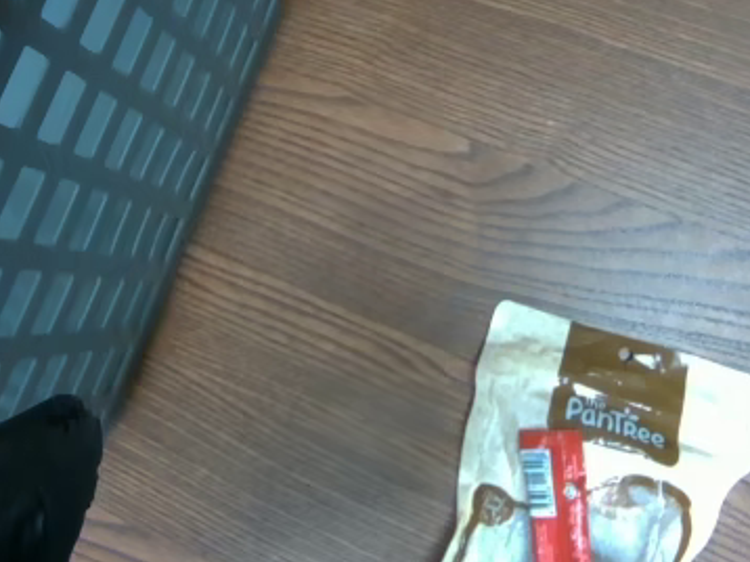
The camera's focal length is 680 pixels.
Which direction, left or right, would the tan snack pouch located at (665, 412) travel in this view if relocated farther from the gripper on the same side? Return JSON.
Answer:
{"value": "right"}
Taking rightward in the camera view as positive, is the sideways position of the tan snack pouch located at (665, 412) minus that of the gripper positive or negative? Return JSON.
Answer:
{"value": "positive"}
